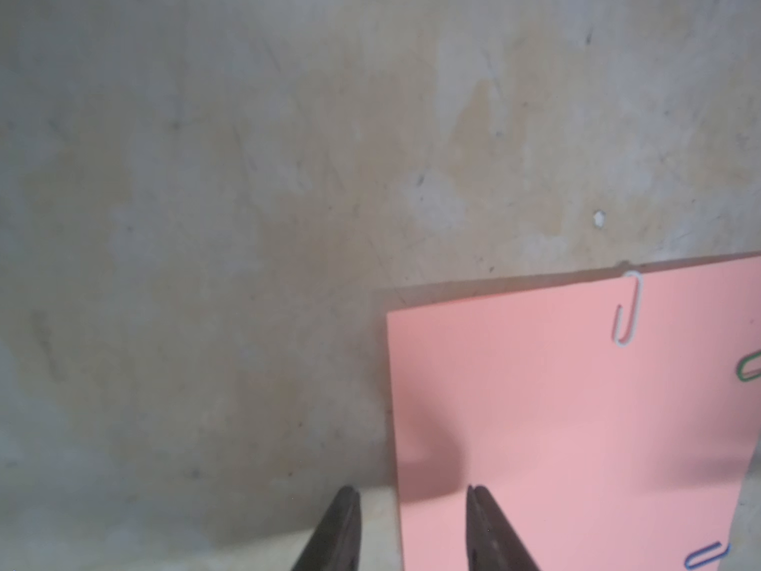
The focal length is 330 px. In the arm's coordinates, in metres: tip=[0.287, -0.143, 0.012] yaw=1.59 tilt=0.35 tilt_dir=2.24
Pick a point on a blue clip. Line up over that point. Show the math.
Blue clip: at (689, 565)
Going straight down, the gripper lands at: (404, 496)
Error right in the picture: about 0.130 m
Error up in the picture: about -0.067 m
Picture right, in the arm's axes = (cos(yaw), sin(yaw)) = (cos(1.59), sin(1.59)) = (-0.019, 1.000)
Picture up, in the arm's axes = (-sin(yaw), cos(yaw)) = (-1.000, -0.019)
Move = error right * picture right + error up * picture up = 0.130 * (-0.019, 1.000) + (-0.067) * (-1.000, -0.019) = (0.065, 0.131) m
Target = tip + move = (0.287, -0.143) + (0.065, 0.131) = (0.352, -0.012) m
Distance to move = sqrt(0.065^2 + 0.131^2) = 0.146 m
Lined up before the move (within 0.02 m)? 0.146 >= 0.02, so no
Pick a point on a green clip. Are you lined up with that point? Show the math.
Green clip: at (759, 373)
Going straight down, the gripper lands at: (404, 496)
Error right in the picture: about 0.134 m
Error up in the picture: about 0.019 m
Picture right, in the arm's axes = (cos(yaw), sin(yaw)) = (cos(1.59), sin(1.59)) = (-0.019, 1.000)
Picture up, in the arm's axes = (-sin(yaw), cos(yaw)) = (-1.000, -0.019)
Move = error right * picture right + error up * picture up = 0.134 * (-0.019, 1.000) + 0.019 * (-1.000, -0.019) = (-0.022, 0.134) m
Target = tip + move = (0.287, -0.143) + (-0.022, 0.134) = (0.265, -0.009) m
Distance to move = sqrt((-0.022)^2 + 0.134^2) = 0.136 m
Lined up (within 0.02 m)? 0.136 >= 0.02, so no
